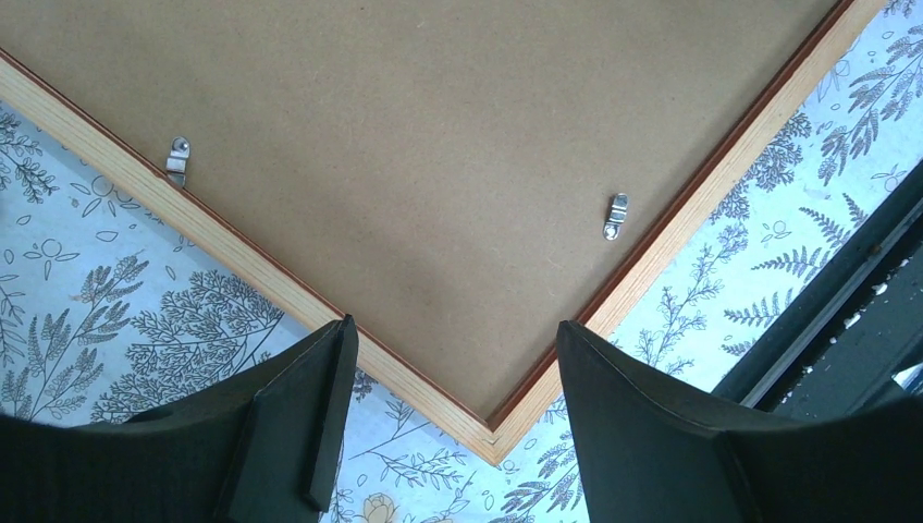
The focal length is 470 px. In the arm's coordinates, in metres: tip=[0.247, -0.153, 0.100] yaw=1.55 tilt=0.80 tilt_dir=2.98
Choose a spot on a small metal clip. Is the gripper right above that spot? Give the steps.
Small metal clip: pixel (619, 202)
Where the gripper would land: (436, 290)
Gap right in the image ≈ 0.092 m
Gap up in the image ≈ 0.043 m
Image right, in the arm's axes = (cos(yaw), sin(yaw)) = (cos(1.55), sin(1.55)) = (0.021, 1.000)
Image up, in the arm's axes = (-sin(yaw), cos(yaw)) = (-1.000, 0.021)
Move = gap right × image right + gap up × image up = 0.092 × (0.021, 1.000) + 0.043 × (-1.000, 0.021) = (-0.041, 0.093) m
Goal = tip + move = (0.247, -0.153) + (-0.041, 0.093) = (0.206, -0.060) m
Length of the move = √((-0.041)² + 0.093²) = 0.102 m
Lined up (within 0.02 m)? 0.102 ≥ 0.02, so no
